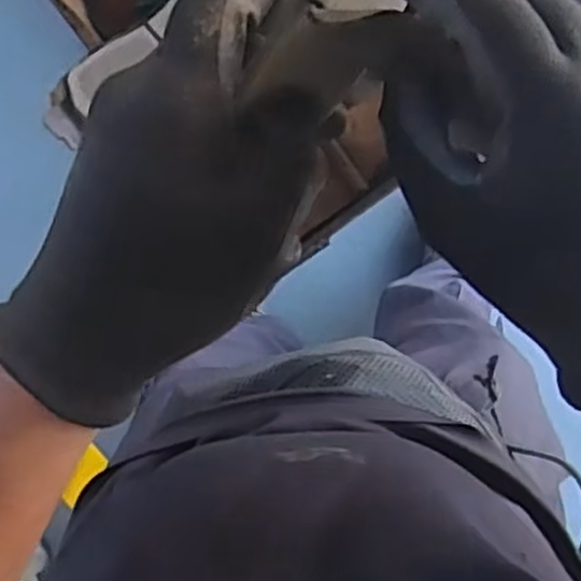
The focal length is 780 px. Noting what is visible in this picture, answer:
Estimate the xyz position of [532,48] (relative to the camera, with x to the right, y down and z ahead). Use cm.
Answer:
(6.8, -6.8, 20.8)

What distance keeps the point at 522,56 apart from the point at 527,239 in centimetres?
5.8

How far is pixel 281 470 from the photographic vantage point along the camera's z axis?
1.234 feet

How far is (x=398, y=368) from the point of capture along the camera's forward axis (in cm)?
53.3

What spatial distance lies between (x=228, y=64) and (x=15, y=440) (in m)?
0.137

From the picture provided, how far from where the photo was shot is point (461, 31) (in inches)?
8.62

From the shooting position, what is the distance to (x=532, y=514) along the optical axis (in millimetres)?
507

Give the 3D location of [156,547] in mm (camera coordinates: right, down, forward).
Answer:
(-53, 102, 331)

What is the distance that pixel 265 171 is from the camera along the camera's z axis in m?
0.251

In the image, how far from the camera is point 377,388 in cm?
51.9

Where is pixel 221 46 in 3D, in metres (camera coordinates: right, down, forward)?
(-0.022, -0.078, 0.246)

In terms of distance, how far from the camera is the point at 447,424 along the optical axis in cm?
52.4

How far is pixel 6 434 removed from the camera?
261 mm

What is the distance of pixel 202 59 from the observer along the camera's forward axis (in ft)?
0.801
